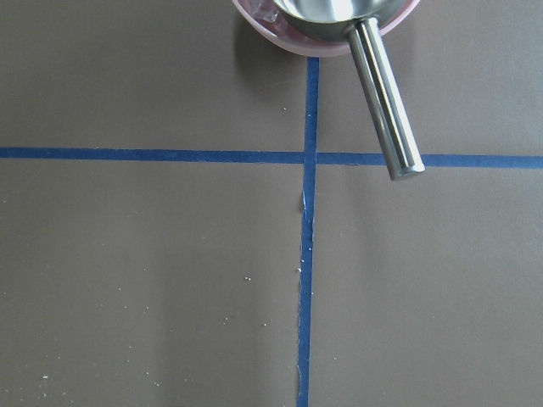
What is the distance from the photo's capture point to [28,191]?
0.352 metres

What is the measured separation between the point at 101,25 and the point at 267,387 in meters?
0.347

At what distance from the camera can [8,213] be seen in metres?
0.354

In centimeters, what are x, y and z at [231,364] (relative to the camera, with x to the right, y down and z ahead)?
(-3.6, 14.0, 34.0)

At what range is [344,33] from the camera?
237 millimetres

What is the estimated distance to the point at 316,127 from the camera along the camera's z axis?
33.2 cm

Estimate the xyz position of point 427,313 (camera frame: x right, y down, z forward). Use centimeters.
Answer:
(12.9, 9.3, 32.6)

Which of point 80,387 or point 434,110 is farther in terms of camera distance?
point 80,387

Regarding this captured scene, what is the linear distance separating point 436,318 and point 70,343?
1.048 feet

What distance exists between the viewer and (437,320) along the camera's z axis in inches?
12.82

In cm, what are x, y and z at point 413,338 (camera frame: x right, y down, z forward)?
(11.8, 11.4, 32.7)

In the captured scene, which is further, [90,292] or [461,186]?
[90,292]

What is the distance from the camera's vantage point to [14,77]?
352mm

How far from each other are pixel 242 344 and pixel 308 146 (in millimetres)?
180

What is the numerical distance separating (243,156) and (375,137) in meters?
0.112

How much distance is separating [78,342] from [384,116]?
1.053 ft

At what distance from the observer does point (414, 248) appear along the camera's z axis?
32.7 cm

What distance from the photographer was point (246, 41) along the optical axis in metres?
0.335

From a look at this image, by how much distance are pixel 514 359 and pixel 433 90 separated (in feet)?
0.762

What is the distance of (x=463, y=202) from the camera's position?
1.060 ft
